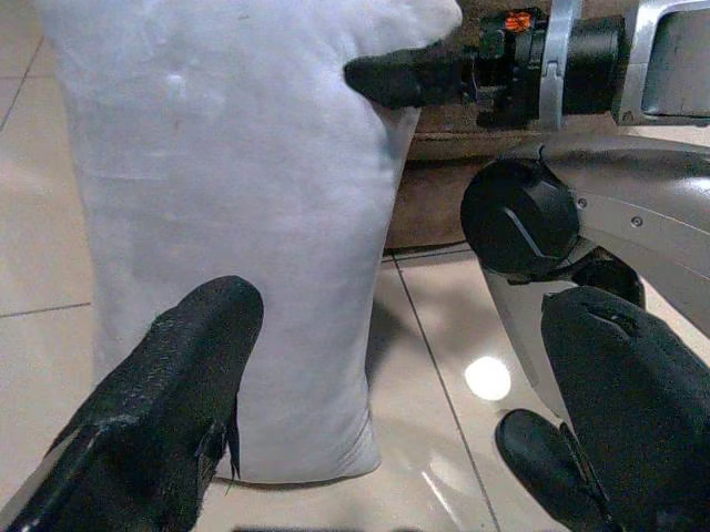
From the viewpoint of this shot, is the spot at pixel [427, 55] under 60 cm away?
Yes
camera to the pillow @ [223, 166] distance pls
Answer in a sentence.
The distance from the camera to the pillow @ [223, 166] is 27.5 cm.
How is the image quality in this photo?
Grainy, with some glare
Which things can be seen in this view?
Pillow, robot arm, black gripper fingers, tiled floor, brown furniture
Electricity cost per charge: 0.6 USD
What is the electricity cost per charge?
0.6 USD
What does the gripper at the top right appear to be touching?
A pale pillow
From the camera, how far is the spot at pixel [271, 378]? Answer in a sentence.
Relative to the camera, the spot at pixel [271, 378] sits at a depth of 34.6 cm.
